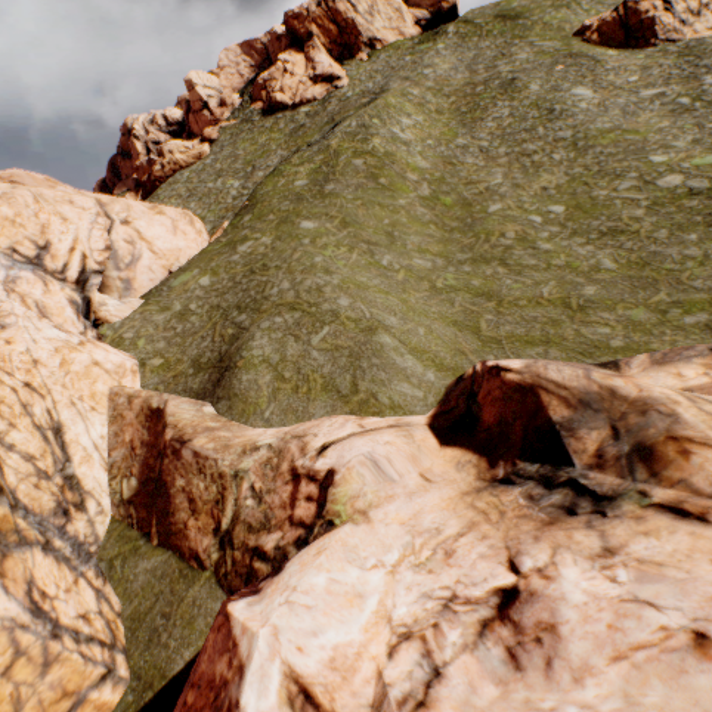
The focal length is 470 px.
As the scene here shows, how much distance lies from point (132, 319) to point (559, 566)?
2264 centimetres

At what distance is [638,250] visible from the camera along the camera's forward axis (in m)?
23.5

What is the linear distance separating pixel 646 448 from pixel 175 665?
12.2 m

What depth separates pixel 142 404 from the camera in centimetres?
1825

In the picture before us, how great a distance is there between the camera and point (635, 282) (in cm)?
2157

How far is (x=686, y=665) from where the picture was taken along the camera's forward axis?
6.82 meters

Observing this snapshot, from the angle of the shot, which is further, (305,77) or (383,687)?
(305,77)

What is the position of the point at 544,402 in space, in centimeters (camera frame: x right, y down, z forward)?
(483, 118, 1289)

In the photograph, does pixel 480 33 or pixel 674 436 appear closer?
pixel 674 436

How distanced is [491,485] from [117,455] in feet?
44.0

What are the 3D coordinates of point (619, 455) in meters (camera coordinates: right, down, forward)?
(5.85, 2.22, 11.33)

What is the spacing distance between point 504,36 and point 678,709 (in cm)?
7127

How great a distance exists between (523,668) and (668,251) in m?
21.1

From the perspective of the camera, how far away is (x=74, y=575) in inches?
486

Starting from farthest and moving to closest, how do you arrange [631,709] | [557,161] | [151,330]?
1. [557,161]
2. [151,330]
3. [631,709]

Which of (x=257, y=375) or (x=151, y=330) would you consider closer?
(x=257, y=375)

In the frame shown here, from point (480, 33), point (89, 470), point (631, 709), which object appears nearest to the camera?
point (631, 709)

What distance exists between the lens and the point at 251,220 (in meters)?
31.3

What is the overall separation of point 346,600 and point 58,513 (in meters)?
9.36

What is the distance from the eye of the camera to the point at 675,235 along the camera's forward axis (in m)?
23.5

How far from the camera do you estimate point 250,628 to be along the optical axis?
27.1 feet

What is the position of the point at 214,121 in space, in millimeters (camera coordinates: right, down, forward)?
(-22057, -36417, 70511)

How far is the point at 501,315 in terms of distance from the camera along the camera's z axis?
21468mm
